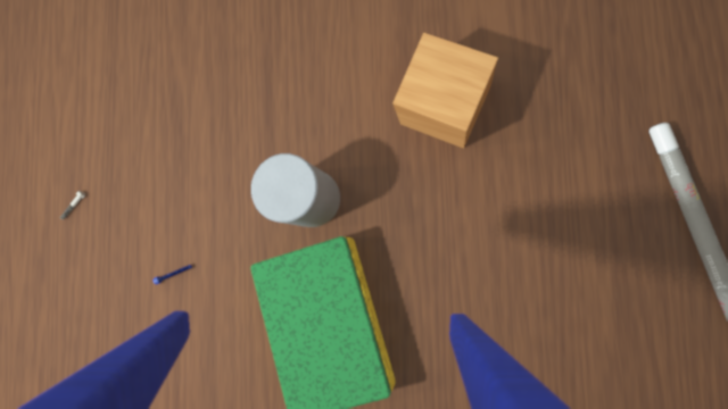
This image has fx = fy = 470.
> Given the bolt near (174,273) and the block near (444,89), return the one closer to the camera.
The block
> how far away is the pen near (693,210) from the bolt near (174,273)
~28.6 cm
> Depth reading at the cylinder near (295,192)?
~22.7 cm
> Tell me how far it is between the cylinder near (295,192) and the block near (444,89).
~8.9 cm
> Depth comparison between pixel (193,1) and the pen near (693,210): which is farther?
Pixel (193,1)
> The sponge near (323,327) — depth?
~24.4 cm
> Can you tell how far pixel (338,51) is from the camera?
~28.4 cm
